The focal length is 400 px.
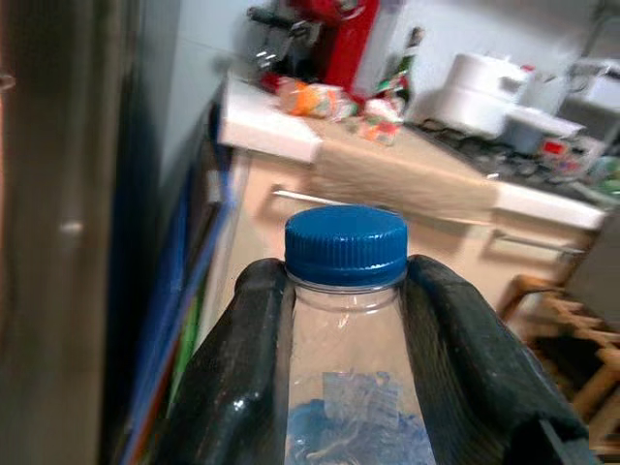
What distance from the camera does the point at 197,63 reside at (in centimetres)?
101.2

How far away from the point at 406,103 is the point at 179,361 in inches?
32.86

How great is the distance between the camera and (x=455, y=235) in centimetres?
74.1

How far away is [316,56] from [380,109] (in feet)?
1.102

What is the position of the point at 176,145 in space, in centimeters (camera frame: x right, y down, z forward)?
(-39.0, -25.2, 110.8)

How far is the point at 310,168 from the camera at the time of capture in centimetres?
60.4

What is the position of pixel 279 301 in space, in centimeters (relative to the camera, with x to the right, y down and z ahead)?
(-0.7, 1.3, 7.9)

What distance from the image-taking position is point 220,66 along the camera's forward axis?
1027 mm

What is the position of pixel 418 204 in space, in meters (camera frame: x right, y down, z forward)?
(0.173, -0.050, 0.658)

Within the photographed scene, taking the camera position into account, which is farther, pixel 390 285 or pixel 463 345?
pixel 390 285

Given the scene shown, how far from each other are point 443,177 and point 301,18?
20.65 inches

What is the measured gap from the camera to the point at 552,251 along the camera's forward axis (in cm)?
81.3

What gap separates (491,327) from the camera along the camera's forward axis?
65 millimetres

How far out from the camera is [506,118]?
963 millimetres

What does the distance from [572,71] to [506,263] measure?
0.803 m

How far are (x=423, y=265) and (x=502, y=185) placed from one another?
70.6cm

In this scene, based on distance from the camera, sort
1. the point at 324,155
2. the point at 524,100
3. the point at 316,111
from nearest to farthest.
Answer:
the point at 324,155, the point at 316,111, the point at 524,100

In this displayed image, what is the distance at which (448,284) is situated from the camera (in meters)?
0.079

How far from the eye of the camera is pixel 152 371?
60.8 cm

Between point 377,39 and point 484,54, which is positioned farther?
point 484,54

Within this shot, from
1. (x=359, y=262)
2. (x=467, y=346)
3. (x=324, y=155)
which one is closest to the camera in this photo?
(x=467, y=346)

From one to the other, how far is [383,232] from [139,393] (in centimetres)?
67.7

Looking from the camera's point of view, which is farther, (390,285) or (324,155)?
(324,155)
